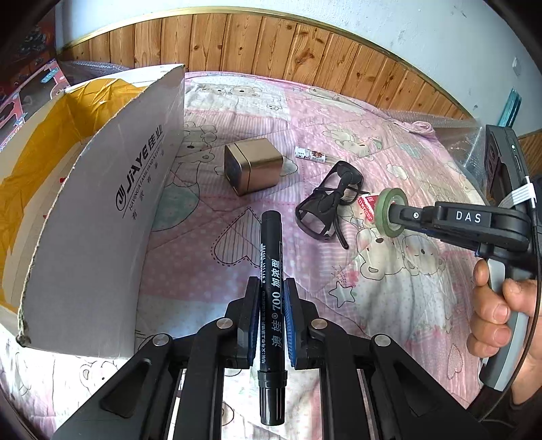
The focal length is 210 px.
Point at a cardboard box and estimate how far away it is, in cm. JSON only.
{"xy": [102, 189], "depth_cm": 9.1}
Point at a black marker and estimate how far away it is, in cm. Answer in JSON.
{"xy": [271, 257], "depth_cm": 12.4}
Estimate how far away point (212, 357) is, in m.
0.060
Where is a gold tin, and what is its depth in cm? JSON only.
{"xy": [252, 166], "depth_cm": 20.6}
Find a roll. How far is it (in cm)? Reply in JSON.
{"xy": [385, 211], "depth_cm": 16.8}
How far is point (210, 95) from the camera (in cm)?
38.2
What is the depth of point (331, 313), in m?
0.177
